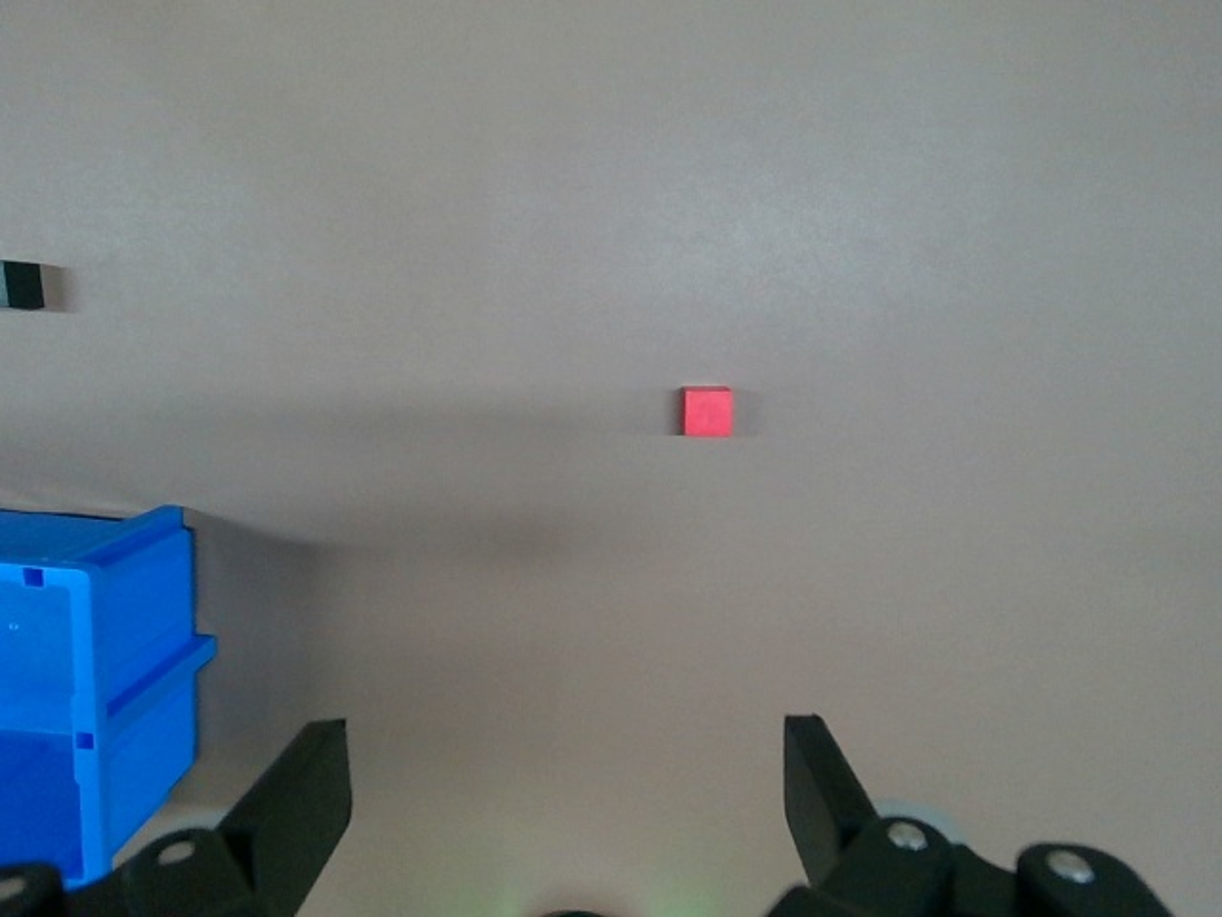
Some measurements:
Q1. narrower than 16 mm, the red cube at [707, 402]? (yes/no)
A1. no

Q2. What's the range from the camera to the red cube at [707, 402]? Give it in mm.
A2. around 555 mm

